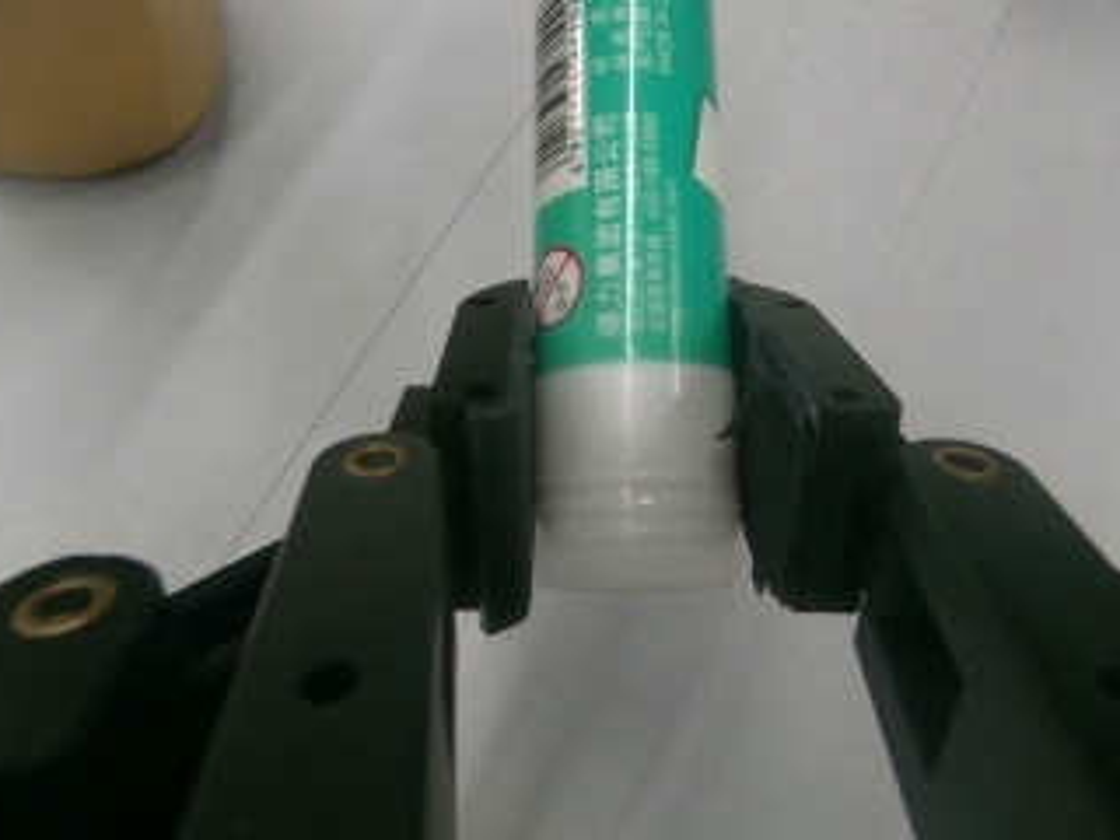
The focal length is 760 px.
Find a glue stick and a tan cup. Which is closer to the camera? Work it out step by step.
Glue stick: pixel (635, 488), depth: about 8.8 cm
Tan cup: pixel (54, 89), depth: about 14.0 cm
Depths: 8.8 < 14.0
Answer: glue stick
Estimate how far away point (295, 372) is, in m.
0.160
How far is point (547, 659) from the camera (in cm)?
15.0
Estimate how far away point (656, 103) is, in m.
0.092
